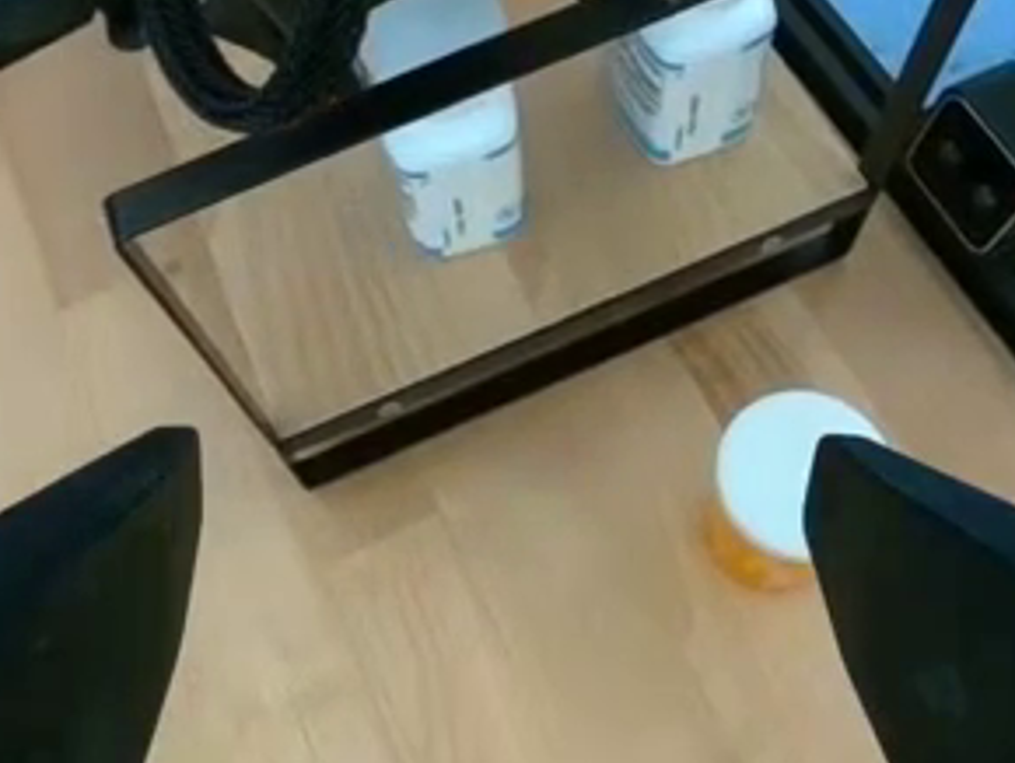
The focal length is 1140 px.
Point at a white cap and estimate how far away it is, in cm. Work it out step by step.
Location: (764, 460)
Opposite edges: (742, 532), (826, 395)
Size in pixels = √((826 − 742)² + (532 − 395)²) = 161 px
True size ≈ 4.4 cm
Distance = focal length × true size ÷ size in pixels = 1140 × 4.4 ÷ 161 = 31.2 cm
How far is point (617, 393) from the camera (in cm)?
37.9
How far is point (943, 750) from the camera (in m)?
0.084
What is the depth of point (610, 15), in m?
0.225
